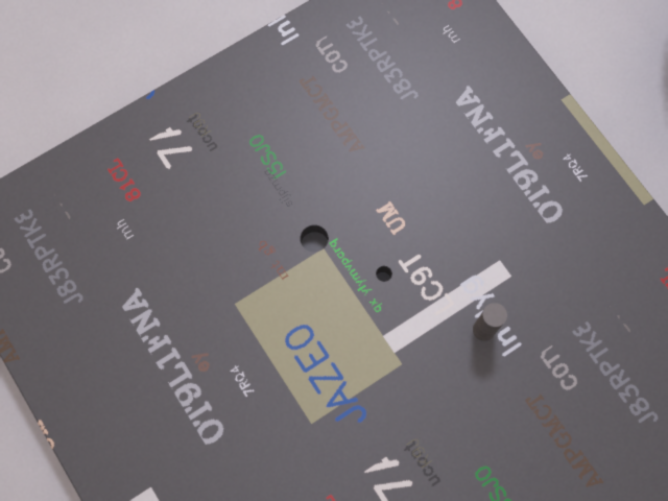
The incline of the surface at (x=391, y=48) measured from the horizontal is 0°.
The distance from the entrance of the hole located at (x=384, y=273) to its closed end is 7mm.
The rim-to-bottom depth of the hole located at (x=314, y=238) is 7mm.
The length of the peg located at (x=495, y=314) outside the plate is 19mm.
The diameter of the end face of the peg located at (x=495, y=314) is 6mm.
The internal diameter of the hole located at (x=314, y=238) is 8mm.
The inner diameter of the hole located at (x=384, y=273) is 5mm.
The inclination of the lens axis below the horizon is 74°.
